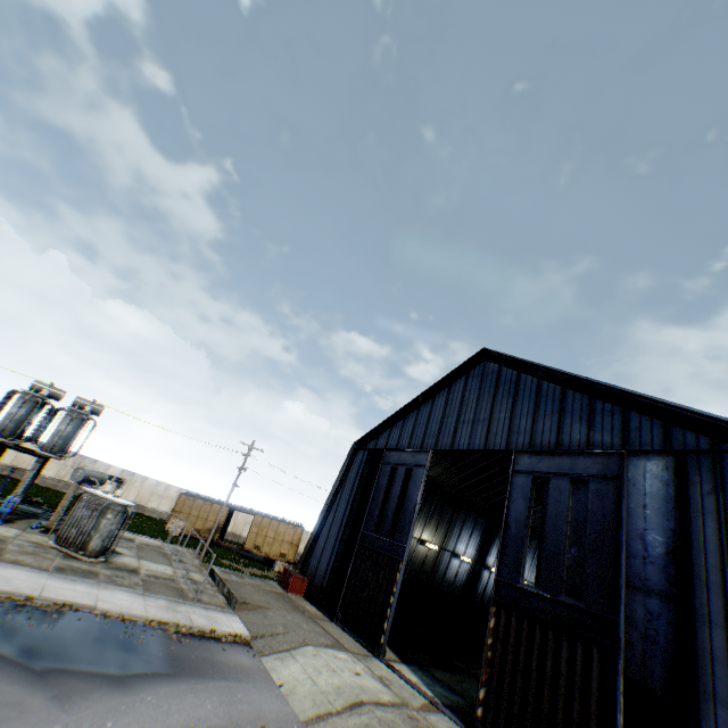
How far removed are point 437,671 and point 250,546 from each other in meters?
22.3

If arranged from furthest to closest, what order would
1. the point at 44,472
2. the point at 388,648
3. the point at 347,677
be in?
the point at 44,472 → the point at 388,648 → the point at 347,677

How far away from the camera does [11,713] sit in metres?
7.77

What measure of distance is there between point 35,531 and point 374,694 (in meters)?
19.8

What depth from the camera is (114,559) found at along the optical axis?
2012cm

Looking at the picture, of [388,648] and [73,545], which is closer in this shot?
[73,545]

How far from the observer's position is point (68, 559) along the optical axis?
57.8 ft

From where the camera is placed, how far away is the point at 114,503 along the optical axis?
19.2 m

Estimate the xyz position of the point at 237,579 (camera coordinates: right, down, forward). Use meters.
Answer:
(-8.01, 13.61, 22.98)

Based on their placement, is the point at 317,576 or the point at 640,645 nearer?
the point at 640,645

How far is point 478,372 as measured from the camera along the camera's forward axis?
22.0 metres

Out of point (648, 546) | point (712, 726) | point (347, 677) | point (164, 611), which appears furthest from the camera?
point (164, 611)

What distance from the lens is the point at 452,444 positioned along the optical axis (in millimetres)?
20891

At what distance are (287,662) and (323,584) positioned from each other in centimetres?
991

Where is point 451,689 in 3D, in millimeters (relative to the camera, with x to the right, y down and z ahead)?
(3993, 14955, 16703)

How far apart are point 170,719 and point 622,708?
40.8ft

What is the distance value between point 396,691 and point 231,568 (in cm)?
1850

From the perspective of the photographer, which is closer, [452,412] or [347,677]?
[347,677]

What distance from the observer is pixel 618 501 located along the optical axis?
12.8m

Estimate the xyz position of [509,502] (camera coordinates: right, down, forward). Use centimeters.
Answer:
(643, 613, 1614)

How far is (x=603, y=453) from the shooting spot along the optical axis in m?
14.0

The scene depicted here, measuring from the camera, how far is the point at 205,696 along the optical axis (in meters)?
10.8

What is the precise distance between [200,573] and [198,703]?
48.5 feet
